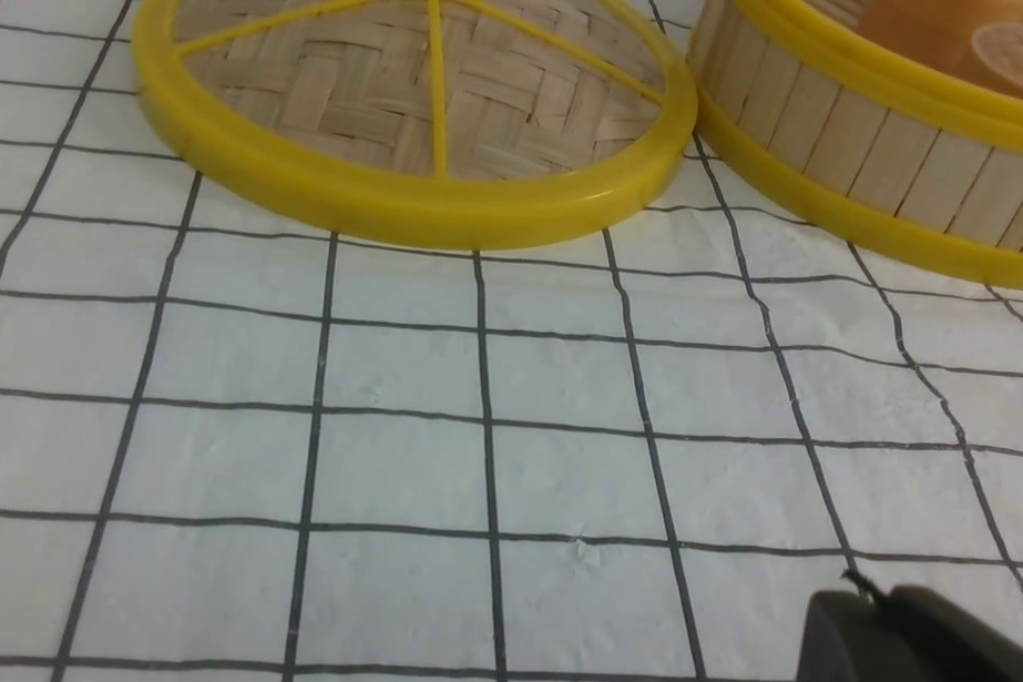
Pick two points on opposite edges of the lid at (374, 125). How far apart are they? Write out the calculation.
True size: about 20.2 cm
Edges: (151, 125), (693, 125)
Size in pixels = 693 - 151 = 542 px
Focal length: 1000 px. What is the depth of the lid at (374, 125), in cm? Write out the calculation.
Depth = focal length * true size / size in pixels = 1000 * 20.2 / 542 = 37.3 cm
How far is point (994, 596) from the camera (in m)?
0.262
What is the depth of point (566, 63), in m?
0.384
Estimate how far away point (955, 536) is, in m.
0.275
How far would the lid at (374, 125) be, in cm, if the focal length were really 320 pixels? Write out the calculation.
Depth = focal length * true size / size in pixels = 320 * 20.2 / 542 = 11.9 cm
